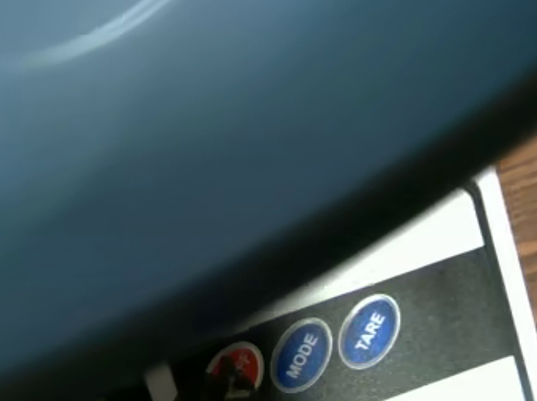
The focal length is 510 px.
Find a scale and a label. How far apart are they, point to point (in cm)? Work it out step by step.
Scale: at (392, 364), depth: about 10.3 cm
Label: at (369, 332), depth: about 10.2 cm
Difference across the image: about 0.8 cm
Depth difference = 10.3 - 10.2 = 0.1 cm
Distance = sqrt(difference across the image^2 + depth difference^2) = sqrt(0.8^2 + 0.1^2) = 0.8 cm
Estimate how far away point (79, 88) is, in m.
0.11
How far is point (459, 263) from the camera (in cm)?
10.2
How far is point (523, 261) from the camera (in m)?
0.12
